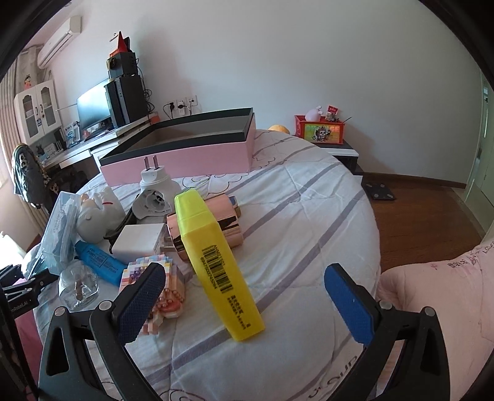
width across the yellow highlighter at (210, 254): 2.5 cm.
